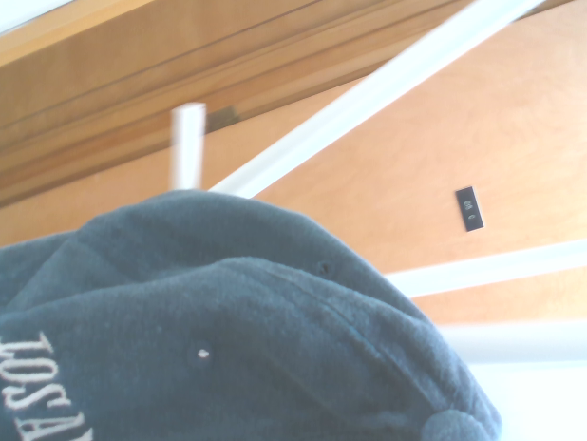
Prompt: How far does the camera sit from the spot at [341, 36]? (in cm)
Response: Approximately 144.9 centimeters.

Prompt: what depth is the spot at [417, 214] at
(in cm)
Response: Approximately 155.3 centimeters.

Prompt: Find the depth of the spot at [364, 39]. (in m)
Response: Approximately 1.441 meters.

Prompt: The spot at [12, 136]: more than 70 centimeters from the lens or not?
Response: Yes.

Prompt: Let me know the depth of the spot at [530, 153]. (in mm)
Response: Approximately 1477 millimeters.

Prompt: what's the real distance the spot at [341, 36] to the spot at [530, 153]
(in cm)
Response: Approximately 56.4 centimeters.

